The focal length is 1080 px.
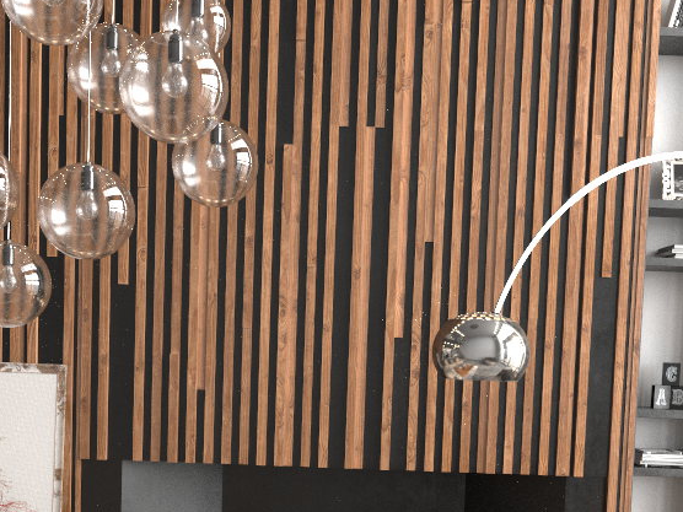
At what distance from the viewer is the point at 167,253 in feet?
16.9

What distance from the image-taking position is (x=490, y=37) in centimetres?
525

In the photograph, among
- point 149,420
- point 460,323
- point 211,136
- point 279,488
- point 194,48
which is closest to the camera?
point 194,48

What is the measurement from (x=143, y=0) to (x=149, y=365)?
168cm

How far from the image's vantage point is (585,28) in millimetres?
5206

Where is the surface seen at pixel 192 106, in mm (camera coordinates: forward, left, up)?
(2363, 316, 311)

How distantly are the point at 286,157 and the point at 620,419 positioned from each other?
2015 mm

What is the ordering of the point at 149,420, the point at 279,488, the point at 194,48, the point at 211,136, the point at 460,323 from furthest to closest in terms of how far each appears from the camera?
the point at 279,488, the point at 149,420, the point at 460,323, the point at 211,136, the point at 194,48

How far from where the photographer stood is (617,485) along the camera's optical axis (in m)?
5.07

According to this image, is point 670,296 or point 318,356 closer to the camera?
point 318,356

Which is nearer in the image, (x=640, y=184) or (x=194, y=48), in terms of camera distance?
(x=194, y=48)

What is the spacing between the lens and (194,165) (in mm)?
2971

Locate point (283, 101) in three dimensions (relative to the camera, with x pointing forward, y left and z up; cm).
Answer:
(523, 27, 71)

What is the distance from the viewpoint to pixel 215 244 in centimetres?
515

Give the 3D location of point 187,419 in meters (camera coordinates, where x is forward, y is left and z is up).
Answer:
(5.07, 0.73, -0.77)

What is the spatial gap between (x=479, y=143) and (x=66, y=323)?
83.5 inches

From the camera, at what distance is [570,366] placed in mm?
5096

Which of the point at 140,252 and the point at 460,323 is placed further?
the point at 140,252

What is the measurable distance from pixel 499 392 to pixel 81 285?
2048mm

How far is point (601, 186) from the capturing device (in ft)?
17.0

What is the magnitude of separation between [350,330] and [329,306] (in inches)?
6.0

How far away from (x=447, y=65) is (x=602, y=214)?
3.29 feet

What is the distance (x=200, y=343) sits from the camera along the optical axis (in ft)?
16.8
